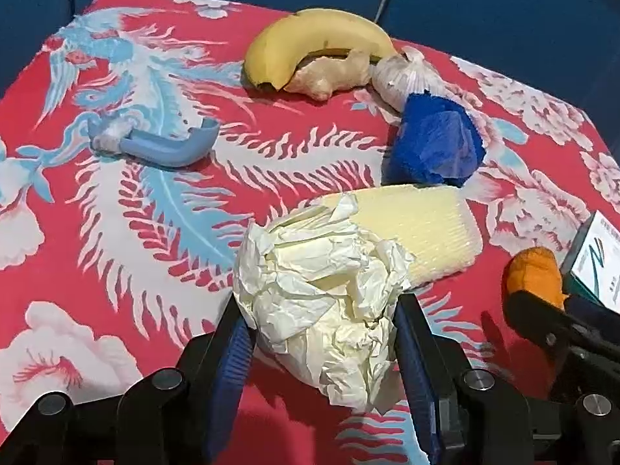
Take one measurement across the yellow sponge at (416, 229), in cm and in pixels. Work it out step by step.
Actual size ≈ 5.1 cm
Edge pixels: (400, 184), (434, 279)
Apparent size = √((434 − 400)² + (279 − 184)²) = 101 px
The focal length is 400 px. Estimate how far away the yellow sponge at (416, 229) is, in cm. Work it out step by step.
Distance = focal length × actual size / apparent size = 400 × 5.1 / 101 = 20.2 cm
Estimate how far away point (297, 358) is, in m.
0.099
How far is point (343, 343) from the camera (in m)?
0.100
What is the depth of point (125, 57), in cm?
25.5
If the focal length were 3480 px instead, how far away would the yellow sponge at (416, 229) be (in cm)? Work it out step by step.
Distance = focal length × actual size / apparent size = 3480 × 5.1 / 101 = 175.7 cm
